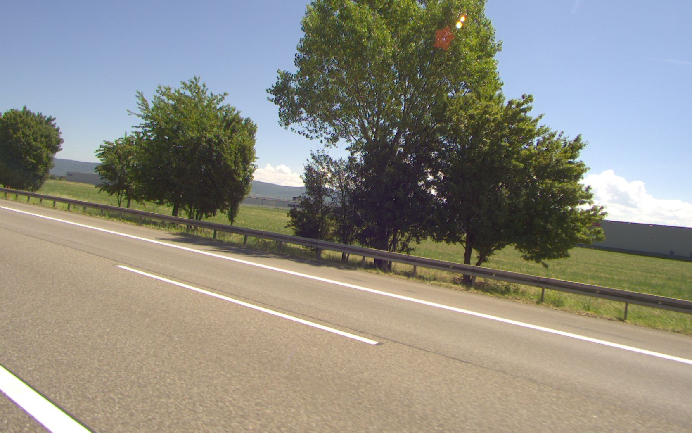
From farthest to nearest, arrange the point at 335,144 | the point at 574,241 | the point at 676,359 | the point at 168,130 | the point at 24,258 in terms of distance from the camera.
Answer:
the point at 168,130 > the point at 335,144 > the point at 574,241 > the point at 24,258 > the point at 676,359

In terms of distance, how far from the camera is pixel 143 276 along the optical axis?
7.84 m

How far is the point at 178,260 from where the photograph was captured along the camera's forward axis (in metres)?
10.7

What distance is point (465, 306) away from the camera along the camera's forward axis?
9245mm

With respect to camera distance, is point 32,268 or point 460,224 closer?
point 32,268

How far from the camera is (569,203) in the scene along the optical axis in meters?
15.9

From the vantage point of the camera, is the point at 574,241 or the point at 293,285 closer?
the point at 293,285

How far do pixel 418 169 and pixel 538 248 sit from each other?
19.7 feet

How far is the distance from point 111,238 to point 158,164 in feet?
49.3

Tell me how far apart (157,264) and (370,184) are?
434 inches

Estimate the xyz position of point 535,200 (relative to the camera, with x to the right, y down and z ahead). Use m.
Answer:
(7.75, -0.63, 16.55)

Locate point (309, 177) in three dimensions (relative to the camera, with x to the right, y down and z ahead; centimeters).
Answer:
(-194, -195, 2151)

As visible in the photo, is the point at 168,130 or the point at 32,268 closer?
the point at 32,268

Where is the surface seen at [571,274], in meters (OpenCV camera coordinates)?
(20.34, 5.09, 36.46)

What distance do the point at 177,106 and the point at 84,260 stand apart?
70.6 ft

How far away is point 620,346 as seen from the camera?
24.4ft

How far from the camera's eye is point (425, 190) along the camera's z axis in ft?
64.3

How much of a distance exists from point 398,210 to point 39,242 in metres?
12.6

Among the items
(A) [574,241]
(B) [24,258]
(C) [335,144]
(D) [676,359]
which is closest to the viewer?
(D) [676,359]

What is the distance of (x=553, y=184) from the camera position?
15.5 m

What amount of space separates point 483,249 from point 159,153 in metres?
21.9

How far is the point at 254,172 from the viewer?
27069mm

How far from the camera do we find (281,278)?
9969mm
